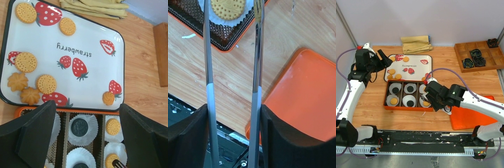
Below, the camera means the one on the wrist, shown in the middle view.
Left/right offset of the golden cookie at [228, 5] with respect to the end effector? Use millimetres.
Around 13 millimetres to the left.
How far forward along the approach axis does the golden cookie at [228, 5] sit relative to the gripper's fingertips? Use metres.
Estimated 0.154 metres.
